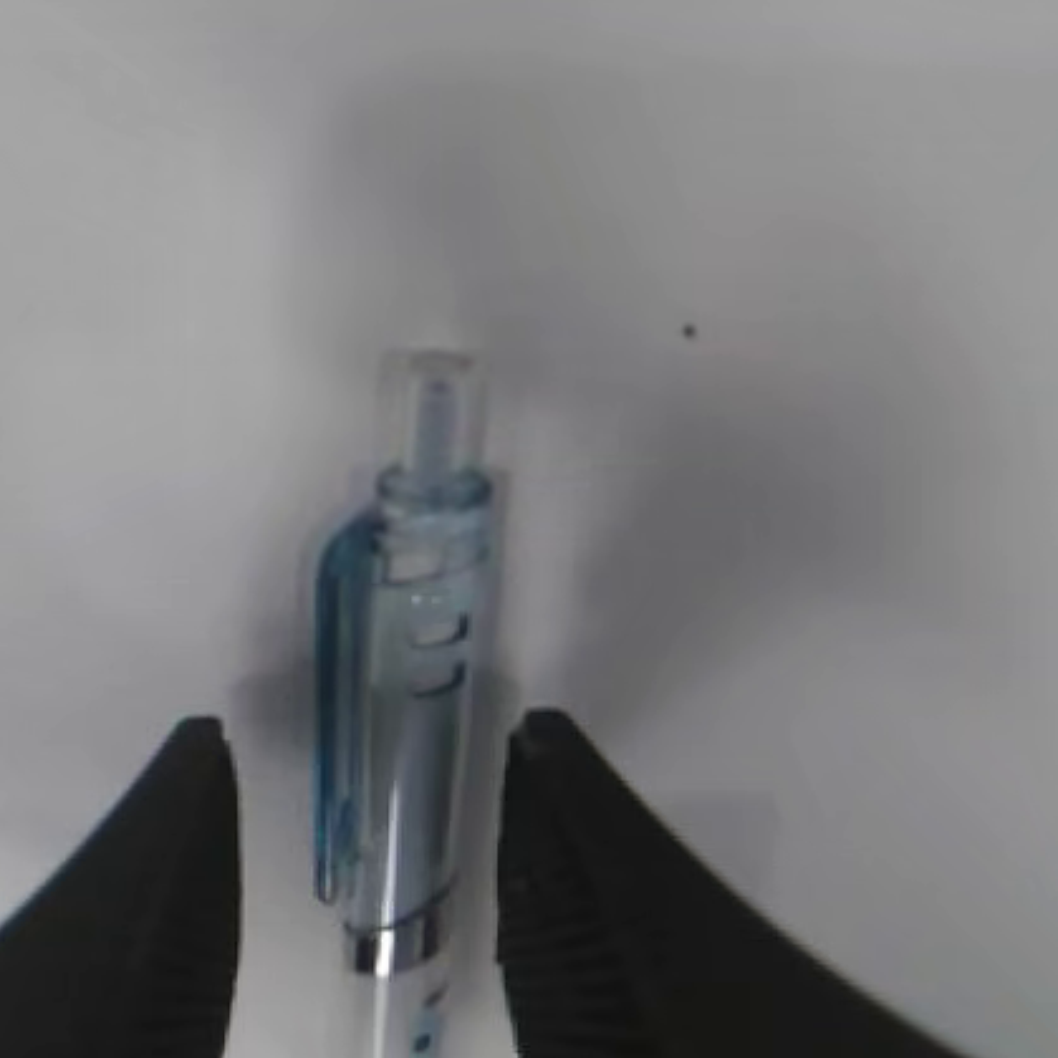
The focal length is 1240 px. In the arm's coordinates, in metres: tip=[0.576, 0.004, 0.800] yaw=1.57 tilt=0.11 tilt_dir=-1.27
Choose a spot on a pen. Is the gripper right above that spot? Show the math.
Pen: at (415, 688)
Where the gripper would land: (362, 749)
Gap right in the image ≈ 0.005 m
Gap up in the image ≈ 0.007 m
Image right, in the arm's axes = (cos(yaw), sin(yaw)) = (cos(1.57), sin(1.57)) = (0.001, 1.000)
Image up, in the arm's axes = (-sin(yaw), cos(yaw)) = (-1.000, 0.001)
Move = gap right × image right + gap up × image up = 0.005 × (0.001, 1.000) + 0.007 × (-1.000, 0.001) = (-0.007, 0.005) m
New position = tip + move = (0.576, 0.004) + (-0.007, 0.005) = (0.569, 0.009) m
Distance to move = √((-0.007)² + 0.005²) = 0.009 m
Lined up (within 0.02 m)? 0.009 < 0.02, so yes
